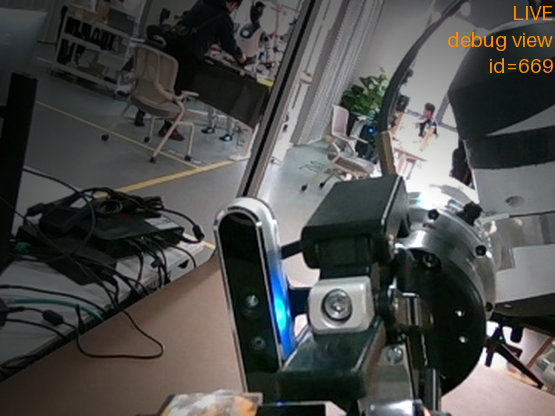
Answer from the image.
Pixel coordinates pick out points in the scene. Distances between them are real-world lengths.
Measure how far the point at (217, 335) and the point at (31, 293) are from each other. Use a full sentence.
The point at (217, 335) and the point at (31, 293) are 0.322 m apart.
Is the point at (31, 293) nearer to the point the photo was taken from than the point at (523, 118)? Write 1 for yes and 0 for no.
0
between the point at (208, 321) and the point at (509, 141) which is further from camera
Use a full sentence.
Of the two, the point at (208, 321) and the point at (509, 141), the farther is the point at (208, 321).
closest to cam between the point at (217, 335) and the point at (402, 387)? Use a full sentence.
Comparing the point at (217, 335) with the point at (402, 387), the nearer to the camera is the point at (402, 387).
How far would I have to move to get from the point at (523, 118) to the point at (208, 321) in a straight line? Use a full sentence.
Between the point at (523, 118) and the point at (208, 321), the distance is 0.902 m.
